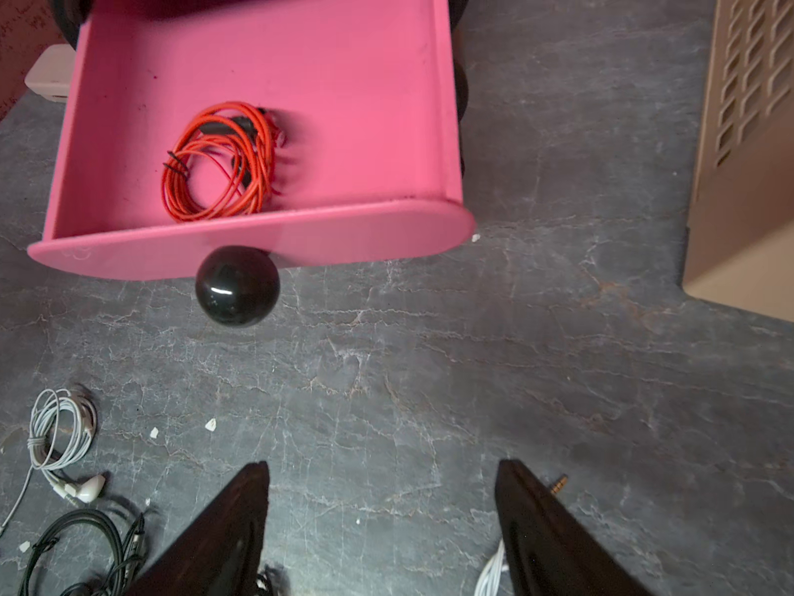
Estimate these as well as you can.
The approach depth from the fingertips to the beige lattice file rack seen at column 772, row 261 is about 92 millimetres.
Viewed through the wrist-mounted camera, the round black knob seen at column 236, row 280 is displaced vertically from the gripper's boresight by 38 millimetres up.
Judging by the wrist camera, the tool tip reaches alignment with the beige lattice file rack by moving up.
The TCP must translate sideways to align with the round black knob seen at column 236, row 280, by 51 millimetres to the left.
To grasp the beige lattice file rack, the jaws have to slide right.
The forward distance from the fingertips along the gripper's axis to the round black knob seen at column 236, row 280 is 45 millimetres.
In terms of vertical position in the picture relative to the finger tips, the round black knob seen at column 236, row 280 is further up.
